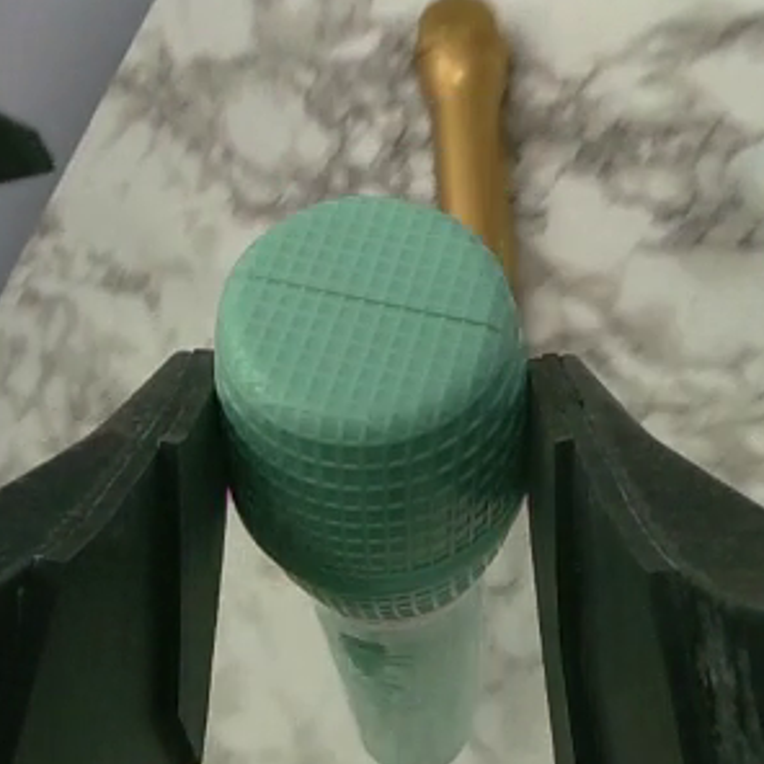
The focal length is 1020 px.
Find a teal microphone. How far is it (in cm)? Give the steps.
Location: (365, 331)
Opposite edges: (233, 486), (522, 486)
Size in the image = 522 − 233 = 289 px
Actual size ≈ 3.7 cm
Distance = focal length × actual size / size in the image = 1020 × 3.7 / 289 = 13.1 cm
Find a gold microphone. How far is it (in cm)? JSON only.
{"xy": [458, 42], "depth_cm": 48.4}
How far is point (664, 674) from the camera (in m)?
0.065
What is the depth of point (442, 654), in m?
0.173
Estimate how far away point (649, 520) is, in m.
0.082
